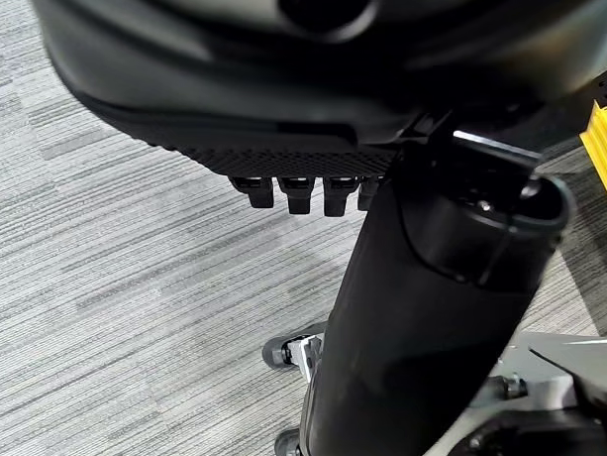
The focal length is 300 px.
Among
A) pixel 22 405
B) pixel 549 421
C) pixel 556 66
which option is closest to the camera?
pixel 556 66

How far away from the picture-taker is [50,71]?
60.1 centimetres

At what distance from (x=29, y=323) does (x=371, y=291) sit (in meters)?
0.685

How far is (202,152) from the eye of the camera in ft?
0.250

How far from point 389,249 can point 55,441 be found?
0.714m

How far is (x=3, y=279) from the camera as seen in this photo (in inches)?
21.14

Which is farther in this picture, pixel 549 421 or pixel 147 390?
pixel 147 390

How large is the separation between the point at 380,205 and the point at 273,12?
3.9 centimetres

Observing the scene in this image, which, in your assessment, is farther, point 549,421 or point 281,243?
point 281,243

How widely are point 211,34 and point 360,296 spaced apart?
0.188 feet

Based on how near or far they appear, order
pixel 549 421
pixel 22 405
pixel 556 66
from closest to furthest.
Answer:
pixel 556 66
pixel 549 421
pixel 22 405

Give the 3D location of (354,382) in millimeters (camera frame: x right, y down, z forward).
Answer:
(14, 43, 82)

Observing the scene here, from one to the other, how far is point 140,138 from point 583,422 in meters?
0.123

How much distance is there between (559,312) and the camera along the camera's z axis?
0.598 metres

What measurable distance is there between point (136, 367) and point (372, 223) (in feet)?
1.992

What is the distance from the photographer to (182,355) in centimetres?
53.9

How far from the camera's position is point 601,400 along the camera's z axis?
7.0 centimetres

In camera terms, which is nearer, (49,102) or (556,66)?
(556,66)

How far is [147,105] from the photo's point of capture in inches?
2.18

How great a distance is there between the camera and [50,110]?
1.935 ft

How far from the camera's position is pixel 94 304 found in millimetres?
540

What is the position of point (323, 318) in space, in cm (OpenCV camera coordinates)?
(3.7, 17.1, 55.8)

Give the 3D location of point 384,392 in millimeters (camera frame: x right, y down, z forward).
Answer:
(21, 43, 76)
